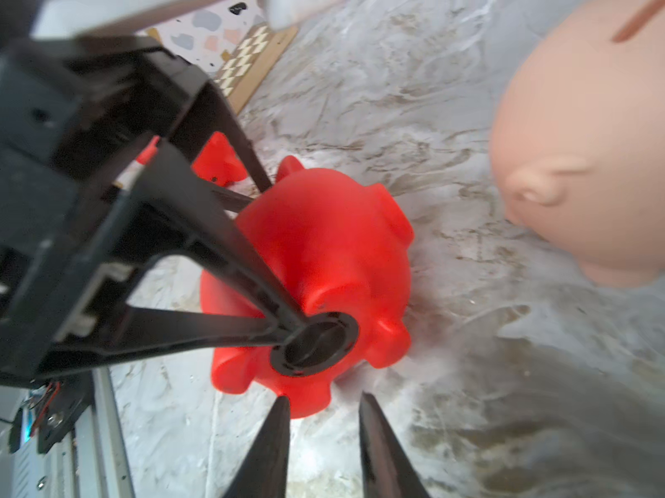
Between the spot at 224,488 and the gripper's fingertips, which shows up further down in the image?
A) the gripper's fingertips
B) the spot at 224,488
B) the spot at 224,488
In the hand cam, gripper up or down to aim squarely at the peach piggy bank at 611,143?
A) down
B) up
B) up
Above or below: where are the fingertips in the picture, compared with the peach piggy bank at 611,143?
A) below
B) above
A) below
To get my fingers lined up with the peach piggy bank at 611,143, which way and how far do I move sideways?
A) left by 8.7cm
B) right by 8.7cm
B) right by 8.7cm
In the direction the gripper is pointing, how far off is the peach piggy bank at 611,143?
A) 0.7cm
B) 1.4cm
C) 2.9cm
C) 2.9cm
